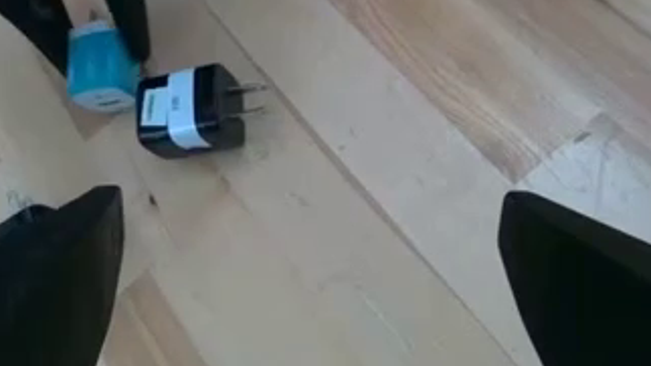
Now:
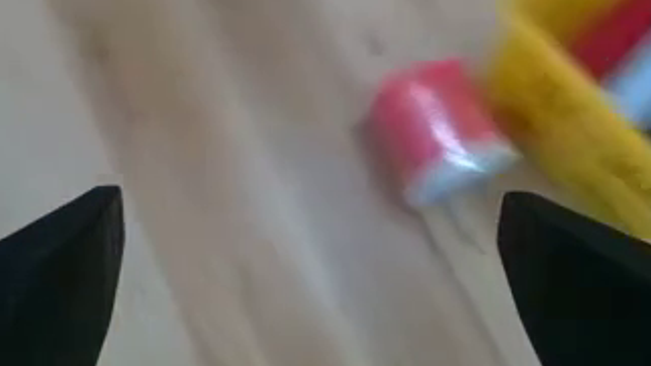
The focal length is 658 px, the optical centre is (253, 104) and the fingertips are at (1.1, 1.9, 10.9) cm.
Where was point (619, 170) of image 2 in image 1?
out of view
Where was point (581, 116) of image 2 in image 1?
out of view
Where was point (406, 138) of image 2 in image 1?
out of view
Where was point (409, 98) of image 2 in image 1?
out of view
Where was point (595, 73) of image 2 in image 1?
out of view
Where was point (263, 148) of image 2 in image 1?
out of view
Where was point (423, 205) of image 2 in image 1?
out of view
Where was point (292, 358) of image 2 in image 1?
[511, 98]
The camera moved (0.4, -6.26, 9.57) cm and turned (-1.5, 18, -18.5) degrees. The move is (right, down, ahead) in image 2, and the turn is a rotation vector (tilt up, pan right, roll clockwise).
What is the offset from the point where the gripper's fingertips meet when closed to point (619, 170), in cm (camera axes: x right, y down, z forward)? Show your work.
Match in image 1: out of view, so can't triangulate
Depth ~ 17.0 cm
Right of the camera = (x - centre x) * depth / focal length = (619 - 253) * 17.0 / 658 = 9.5 cm
Down from the camera = (y - centre y) * depth / focal length = (170 - 104) * 17.0 / 658 = 1.7 cm
Offset = (right, down, depth) - fingertips = (9.5, 1.7, 17.0) - (1.1, 1.9, 10.9) = (8.4, -0.2, 6.1) cm
Is that point where the fingertips would close? no
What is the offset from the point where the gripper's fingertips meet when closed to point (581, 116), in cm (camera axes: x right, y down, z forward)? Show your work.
Match in image 1: out of view, so can't triangulate
Depth ~ 16.7 cm
Right of the camera = (x - centre x) * depth / focal length = (581 - 253) * 16.7 / 658 = 8.3 cm
Down from the camera = (y - centre y) * depth / focal length = (116 - 104) * 16.7 / 658 = 0.3 cm
Offset = (right, down, depth) - fingertips = (8.3, 0.3, 16.7) - (1.1, 1.9, 10.9) = (7.2, -1.6, 5.8) cm
Is that point where the fingertips would close? no
